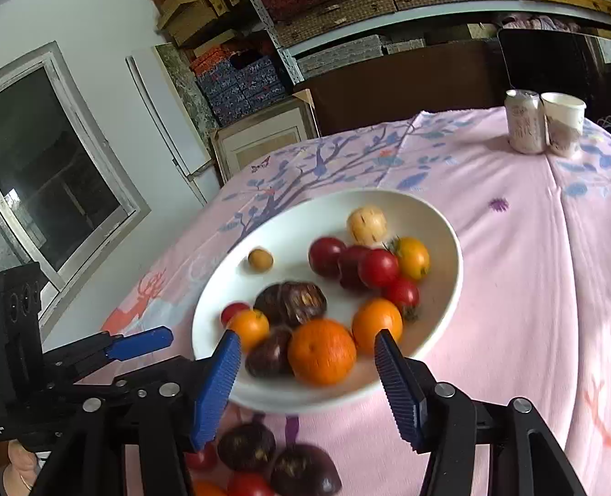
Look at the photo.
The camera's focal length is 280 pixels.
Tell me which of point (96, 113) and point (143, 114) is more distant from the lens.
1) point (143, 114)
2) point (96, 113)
1) point (143, 114)
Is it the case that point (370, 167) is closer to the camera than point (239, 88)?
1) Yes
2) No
1) Yes
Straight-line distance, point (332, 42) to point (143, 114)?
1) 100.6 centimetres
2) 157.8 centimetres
1) 100.6 centimetres
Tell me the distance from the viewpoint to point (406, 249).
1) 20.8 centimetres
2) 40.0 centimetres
1) 20.8 centimetres
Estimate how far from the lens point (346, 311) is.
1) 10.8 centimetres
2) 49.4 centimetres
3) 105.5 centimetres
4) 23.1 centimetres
4) 23.1 centimetres
